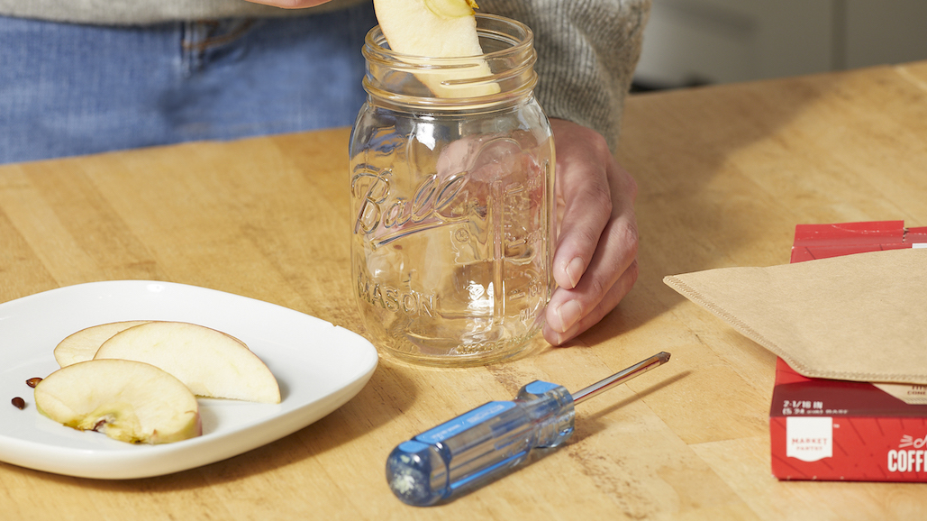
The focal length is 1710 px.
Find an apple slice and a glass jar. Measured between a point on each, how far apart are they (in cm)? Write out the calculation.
Apple slice: at (196, 360), depth ~ 63.7 cm
Glass jar: at (453, 201), depth ~ 69.2 cm
Gap in the image plane ~ 11.4 cm
Depth gap = 69.2 - 63.7 = 5.5 cm
Distance = sqrt(gap in the image plane**2 + depth gap**2) = sqrt(11.4**2 + 5.5**2) = 12.7 cm
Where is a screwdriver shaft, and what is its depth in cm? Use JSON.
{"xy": [621, 376], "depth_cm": 65.3}
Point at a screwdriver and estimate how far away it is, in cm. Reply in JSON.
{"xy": [490, 438], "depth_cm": 60.6}
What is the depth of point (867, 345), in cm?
61.9
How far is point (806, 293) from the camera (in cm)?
66.1
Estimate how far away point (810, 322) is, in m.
0.640
